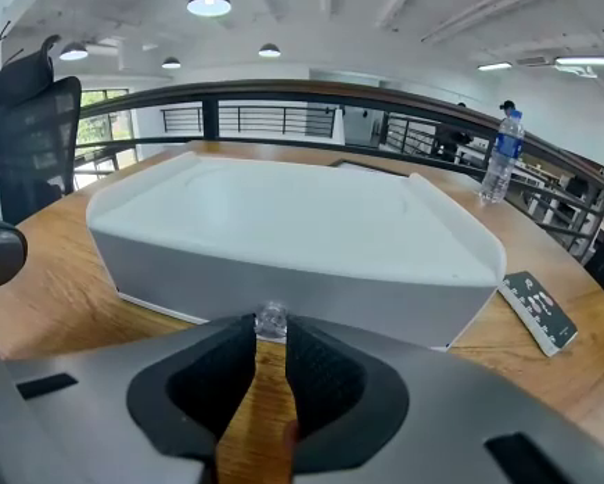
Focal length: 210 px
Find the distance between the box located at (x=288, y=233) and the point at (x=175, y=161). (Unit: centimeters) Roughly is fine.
14
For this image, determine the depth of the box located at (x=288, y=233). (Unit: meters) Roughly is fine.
0.12
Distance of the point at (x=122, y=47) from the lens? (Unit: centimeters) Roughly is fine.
230
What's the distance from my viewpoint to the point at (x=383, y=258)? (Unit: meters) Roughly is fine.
0.10
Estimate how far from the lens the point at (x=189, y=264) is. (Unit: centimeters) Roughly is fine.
10
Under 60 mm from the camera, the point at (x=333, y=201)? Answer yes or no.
no
